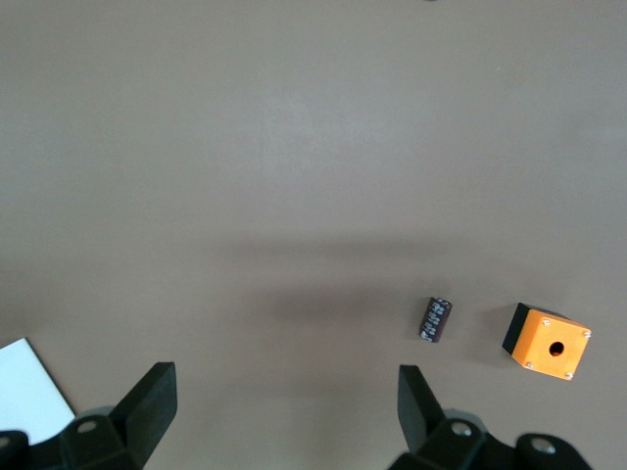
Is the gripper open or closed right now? The gripper is open, with its two black fingers spread well apart.
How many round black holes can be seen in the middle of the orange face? Just one
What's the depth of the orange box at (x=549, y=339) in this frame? 0.513 m
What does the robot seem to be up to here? It seems to be getting ready to pick up one of the small objects on the grey surface, though the photo doesn't show which.
